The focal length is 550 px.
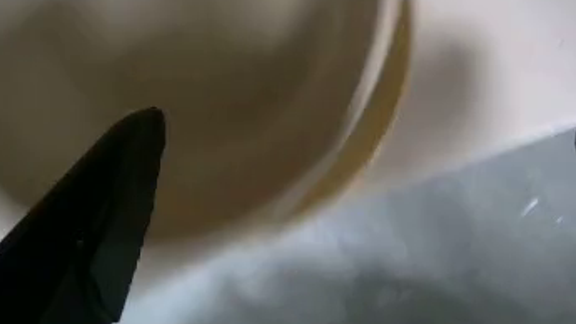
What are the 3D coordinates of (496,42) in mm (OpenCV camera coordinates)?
(72, -41, 181)

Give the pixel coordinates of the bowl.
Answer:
(137,25)

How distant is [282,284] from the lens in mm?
667

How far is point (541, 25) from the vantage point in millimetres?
175

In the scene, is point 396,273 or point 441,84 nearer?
point 441,84

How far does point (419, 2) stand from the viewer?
189 millimetres

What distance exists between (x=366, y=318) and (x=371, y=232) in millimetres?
99

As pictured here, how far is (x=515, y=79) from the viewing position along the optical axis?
180 millimetres

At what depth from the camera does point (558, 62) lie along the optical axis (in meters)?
0.173

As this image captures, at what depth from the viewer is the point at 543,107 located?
17.7 centimetres

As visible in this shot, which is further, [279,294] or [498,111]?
[279,294]

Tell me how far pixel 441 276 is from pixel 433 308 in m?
0.037

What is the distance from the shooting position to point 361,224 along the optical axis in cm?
63.0

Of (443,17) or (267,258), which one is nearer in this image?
(443,17)

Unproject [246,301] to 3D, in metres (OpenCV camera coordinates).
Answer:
(-0.049, 0.170, 0.684)

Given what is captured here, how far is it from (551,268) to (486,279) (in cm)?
6.9

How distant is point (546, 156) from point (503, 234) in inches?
3.78

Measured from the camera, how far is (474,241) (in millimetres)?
588
